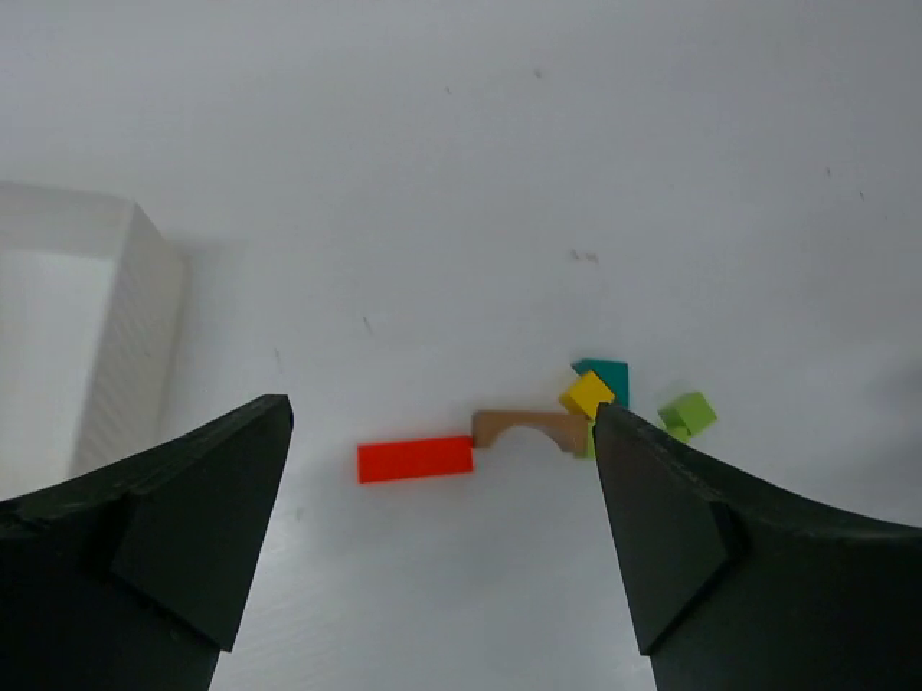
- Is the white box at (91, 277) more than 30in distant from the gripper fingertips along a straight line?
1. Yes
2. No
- 2
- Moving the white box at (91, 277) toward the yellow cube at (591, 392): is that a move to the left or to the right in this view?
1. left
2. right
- 2
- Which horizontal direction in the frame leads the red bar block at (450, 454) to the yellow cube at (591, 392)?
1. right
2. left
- 1
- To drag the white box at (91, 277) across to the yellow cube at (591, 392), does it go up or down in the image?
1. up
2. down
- 2
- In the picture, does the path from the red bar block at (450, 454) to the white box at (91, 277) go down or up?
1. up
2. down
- 1
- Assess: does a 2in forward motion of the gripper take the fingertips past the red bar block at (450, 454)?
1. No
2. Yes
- 1
